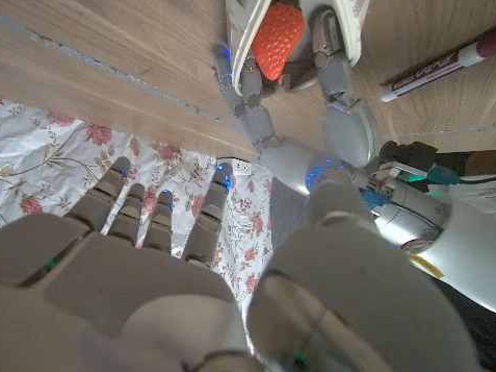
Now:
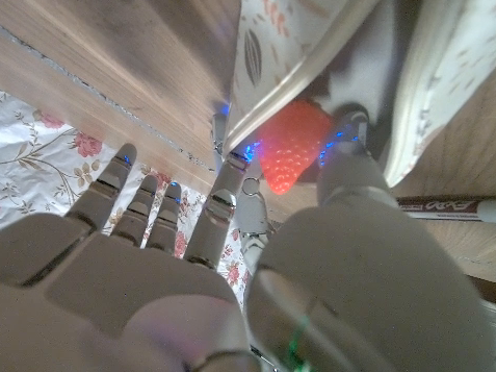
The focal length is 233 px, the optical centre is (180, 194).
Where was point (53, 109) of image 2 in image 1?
[63, 107]
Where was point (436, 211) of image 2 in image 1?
[425, 75]
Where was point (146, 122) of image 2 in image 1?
[153, 84]
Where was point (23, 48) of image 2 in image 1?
[42, 43]
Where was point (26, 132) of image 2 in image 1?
[45, 136]
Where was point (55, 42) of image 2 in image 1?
[71, 25]
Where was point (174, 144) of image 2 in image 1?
[180, 100]
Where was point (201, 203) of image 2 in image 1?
[212, 166]
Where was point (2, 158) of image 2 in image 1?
[32, 164]
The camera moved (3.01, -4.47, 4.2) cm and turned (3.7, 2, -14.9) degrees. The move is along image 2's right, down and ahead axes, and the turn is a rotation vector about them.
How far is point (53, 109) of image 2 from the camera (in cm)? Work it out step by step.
Same point in image 1: (63, 107)
Lens distortion: small, but non-square pixels can throw off triangulation
Depth ≈ 41.1 cm
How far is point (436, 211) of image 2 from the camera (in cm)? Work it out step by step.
Same point in image 1: (425, 75)
Lens distortion: small, but non-square pixels can throw off triangulation
Depth ≈ 21.3 cm
